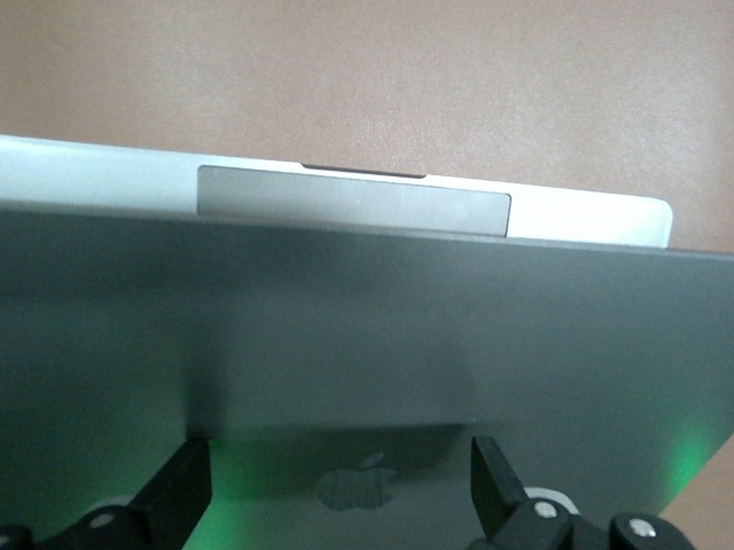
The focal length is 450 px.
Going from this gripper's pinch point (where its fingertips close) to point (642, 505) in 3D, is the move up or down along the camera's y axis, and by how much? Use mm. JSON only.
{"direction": "down", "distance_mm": 42}

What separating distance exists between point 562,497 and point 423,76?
0.620 feet

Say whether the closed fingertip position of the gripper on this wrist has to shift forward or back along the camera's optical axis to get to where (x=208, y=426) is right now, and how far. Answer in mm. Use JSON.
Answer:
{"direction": "back", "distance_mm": 19}

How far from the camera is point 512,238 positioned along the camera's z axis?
0.130m

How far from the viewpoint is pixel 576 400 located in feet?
0.531

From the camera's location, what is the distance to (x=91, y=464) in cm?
14.6

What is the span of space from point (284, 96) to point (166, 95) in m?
0.047

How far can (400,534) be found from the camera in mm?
189

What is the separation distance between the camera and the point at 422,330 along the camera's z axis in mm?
137

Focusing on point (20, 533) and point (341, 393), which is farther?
point (341, 393)

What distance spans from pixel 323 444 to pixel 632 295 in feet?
0.377

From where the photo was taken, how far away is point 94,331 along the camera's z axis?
123 millimetres

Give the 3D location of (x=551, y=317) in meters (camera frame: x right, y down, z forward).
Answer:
(0.058, 0.012, 0.142)

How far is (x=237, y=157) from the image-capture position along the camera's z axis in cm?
18.7

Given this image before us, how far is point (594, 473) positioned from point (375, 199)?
148mm

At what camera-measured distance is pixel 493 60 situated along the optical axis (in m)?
0.195

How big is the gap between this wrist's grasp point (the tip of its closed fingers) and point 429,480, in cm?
3.8

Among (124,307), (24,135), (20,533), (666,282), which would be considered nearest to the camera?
(20,533)

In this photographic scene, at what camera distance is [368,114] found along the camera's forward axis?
19.2 cm

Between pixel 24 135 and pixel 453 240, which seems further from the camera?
pixel 24 135

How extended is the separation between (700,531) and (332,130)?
12.17 inches

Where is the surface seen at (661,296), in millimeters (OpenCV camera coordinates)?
(96, 5, 145)

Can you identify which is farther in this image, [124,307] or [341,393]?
[341,393]

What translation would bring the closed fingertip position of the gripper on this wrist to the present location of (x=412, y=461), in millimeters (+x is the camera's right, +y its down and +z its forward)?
(26, 6, 2)

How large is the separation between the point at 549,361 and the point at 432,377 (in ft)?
0.134

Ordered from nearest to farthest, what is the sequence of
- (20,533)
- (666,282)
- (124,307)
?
1. (20,533)
2. (124,307)
3. (666,282)

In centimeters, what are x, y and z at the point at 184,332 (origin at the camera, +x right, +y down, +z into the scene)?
(-5.4, 1.5, 12.7)
